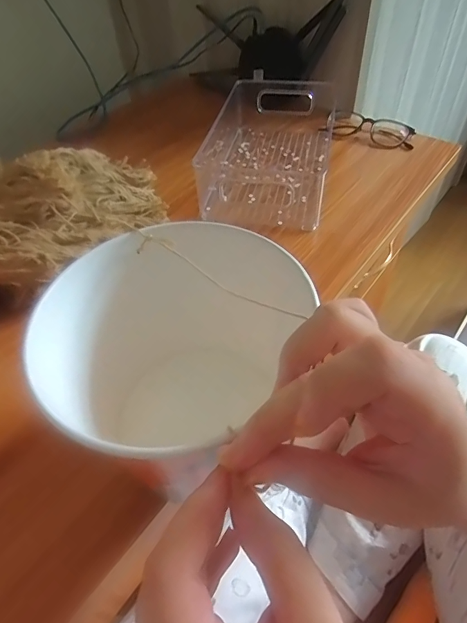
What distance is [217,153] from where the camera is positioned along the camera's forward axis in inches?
23.95

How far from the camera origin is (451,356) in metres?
0.533

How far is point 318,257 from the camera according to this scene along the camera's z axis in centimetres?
48.3

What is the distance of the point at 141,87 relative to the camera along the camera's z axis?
85.4 centimetres

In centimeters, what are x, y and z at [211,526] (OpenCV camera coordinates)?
(-0.8, 8.1, 15.3)

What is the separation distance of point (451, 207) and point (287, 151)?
1050 mm

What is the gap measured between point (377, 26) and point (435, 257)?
0.858 m

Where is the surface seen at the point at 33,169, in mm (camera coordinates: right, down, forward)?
(-197, -140, 398)

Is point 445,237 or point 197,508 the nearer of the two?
point 197,508

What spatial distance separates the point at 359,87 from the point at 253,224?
396 mm

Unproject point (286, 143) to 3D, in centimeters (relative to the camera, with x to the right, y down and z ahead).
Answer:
(8.1, -25.6, 61.6)

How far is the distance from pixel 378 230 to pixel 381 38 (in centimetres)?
43.2

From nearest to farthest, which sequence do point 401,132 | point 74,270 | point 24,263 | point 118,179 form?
1. point 74,270
2. point 24,263
3. point 118,179
4. point 401,132

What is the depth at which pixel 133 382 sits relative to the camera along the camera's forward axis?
1.035 feet

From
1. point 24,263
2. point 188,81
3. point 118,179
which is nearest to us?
point 24,263

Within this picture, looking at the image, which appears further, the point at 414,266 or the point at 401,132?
the point at 414,266

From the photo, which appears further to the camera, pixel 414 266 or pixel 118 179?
pixel 414 266

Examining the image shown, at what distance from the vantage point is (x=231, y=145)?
0.623 metres

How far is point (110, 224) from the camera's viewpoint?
43.1 cm

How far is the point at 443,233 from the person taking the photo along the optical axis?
134.6 centimetres

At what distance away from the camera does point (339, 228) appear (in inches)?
19.19

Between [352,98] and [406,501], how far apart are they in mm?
704

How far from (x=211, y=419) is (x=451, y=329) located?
1273mm
